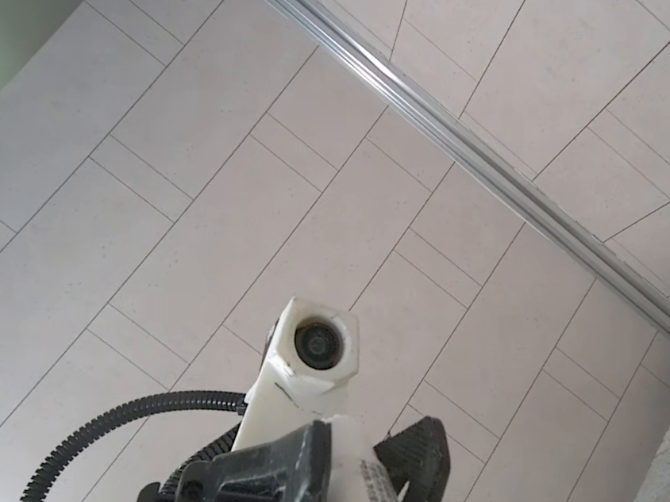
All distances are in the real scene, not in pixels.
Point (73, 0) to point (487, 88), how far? ~54.0 centimetres.
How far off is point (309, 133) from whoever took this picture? ~78.0 centimetres.
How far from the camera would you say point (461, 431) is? ~67.6 centimetres.
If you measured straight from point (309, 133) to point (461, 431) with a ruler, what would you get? ~43.6 centimetres.
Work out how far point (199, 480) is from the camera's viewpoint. ~17.7 centimetres.
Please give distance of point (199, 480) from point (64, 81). ~72.6 centimetres.
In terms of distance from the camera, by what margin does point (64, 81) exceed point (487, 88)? ~10.8 centimetres.
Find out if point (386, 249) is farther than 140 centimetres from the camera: No.
